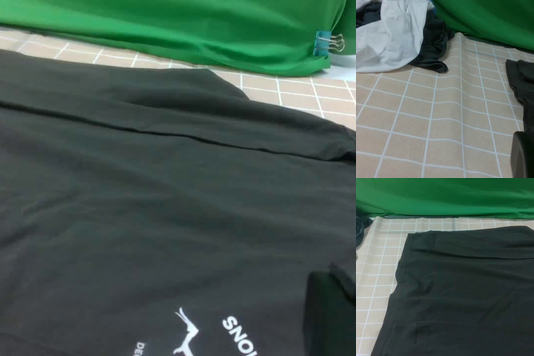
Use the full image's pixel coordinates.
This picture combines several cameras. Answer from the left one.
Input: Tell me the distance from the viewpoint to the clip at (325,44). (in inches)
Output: 24.7 in
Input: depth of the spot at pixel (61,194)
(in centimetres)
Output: 36.8 cm
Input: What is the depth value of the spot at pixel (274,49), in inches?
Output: 24.9 in
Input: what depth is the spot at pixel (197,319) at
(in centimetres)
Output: 27.6 cm
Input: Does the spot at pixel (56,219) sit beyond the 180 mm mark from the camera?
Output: Yes
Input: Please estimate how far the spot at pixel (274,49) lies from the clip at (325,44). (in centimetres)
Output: 7.3 cm
